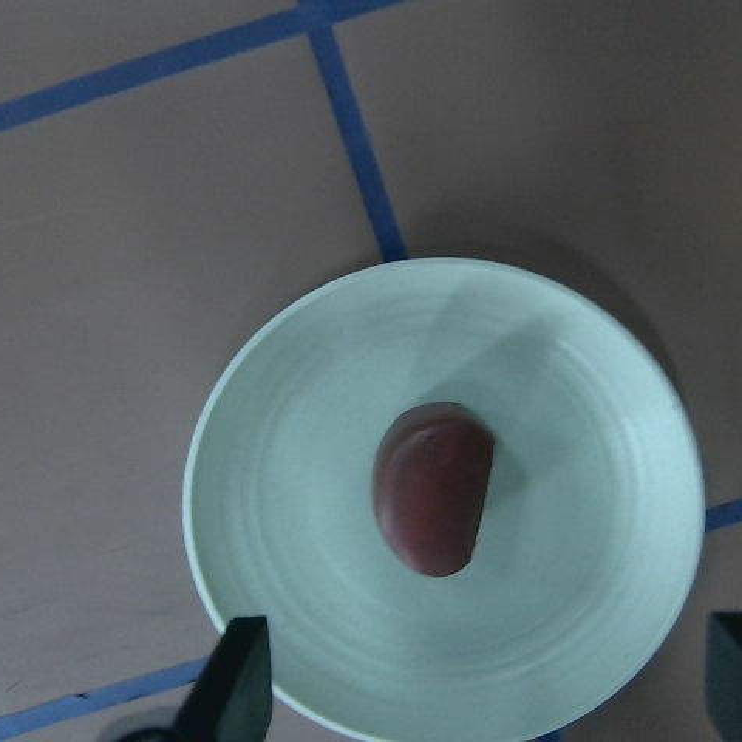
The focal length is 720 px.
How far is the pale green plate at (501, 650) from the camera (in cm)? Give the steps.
True size ~ 20.1 cm
Opposite edges: (184, 500), (702, 500)
Size in pixels = 702 - 184 = 518 px
Distance from the camera = focal length * true size / size in pixels = 720 * 20.1 / 518 = 27.9 cm
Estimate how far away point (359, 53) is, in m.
0.274
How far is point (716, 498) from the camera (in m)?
0.304
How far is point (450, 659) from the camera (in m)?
0.306
